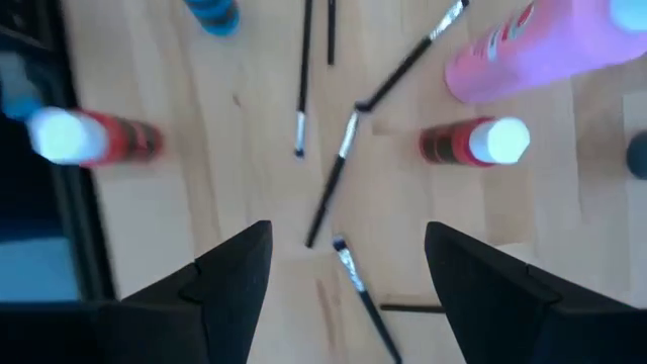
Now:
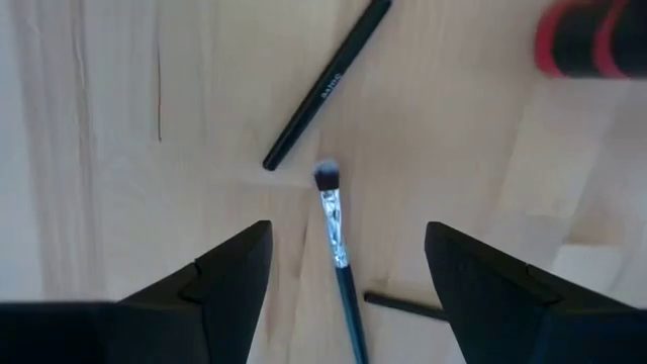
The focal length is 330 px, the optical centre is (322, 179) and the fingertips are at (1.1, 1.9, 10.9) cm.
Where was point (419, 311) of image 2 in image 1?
[419, 310]
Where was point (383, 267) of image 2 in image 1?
[387, 286]
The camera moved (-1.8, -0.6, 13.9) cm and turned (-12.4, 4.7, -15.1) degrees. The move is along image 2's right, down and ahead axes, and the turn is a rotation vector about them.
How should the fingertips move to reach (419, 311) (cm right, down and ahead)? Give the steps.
Same point in image 1: (419, 310)
Lens distortion: small
Without the rotation = (419, 310) rotated by (12.4, -4.7, 15.1) degrees = (360, 247)
Parallax in y = 247 − 311 = -64 px
Pixels from centre = 247 − 179 = 68 px
Depth = (focal length × move down − pixels from centre × move ahead) ÷ parallax = (330 × (-0.6) − 68 × 13.9) ÷ (-64) = (-198 − 945.2) ÷ (-64) = -1143.2 ÷ (-64) = 17.9 cm
Right of the camera = (x − centre x) × depth ÷ focal length = (419 − 322) × 17.9 ÷ 330 = 5.3 cm
Down from the camera = (y − centre y) × depth ÷ focal length = (311 − 179) × 17.9 ÷ 330 = 7.2 cm
From the fingertips = (right, down, depth) − fingertips = (5.3, 7.2, 17.9) − (1.1, 1.9, 10.9) = (4.2, 5.3, 7.0) cm
Between the fingers? no
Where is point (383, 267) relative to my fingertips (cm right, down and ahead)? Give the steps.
Same point in image 1: (387, 286)
Lens distortion: small
Without the rotation = (387, 286) rotated by (12.4, -4.7, 15.1) degrees = (338, 220)
Parallax in y = 220 − 267 = -47 px
Pixels from centre = 220 − 179 = 41 px
Depth = (focal length × move down − pixels from centre × move ahead) ÷ parallax = (330 × (-0.6) − 41 × 13.9) ÷ (-47) = (-198 − 569.9) ÷ (-47) = -767.9 ÷ (-47) = 16.3 cm
Right of the camera = (x − centre x) × depth ÷ focal length = (383 − 322) × 16.3 ÷ 330 = 3.0 cm
Down from the camera = (y − centre y) × depth ÷ focal length = (267 − 179) × 16.3 ÷ 330 = 4.3 cm
From the fingertips = (right, down, depth) − fingertips = (3.0, 4.3, 16.3) − (1.1, 1.9, 10.9) = (1.9, 2.4, 5.4) cm
Between the fingers? no
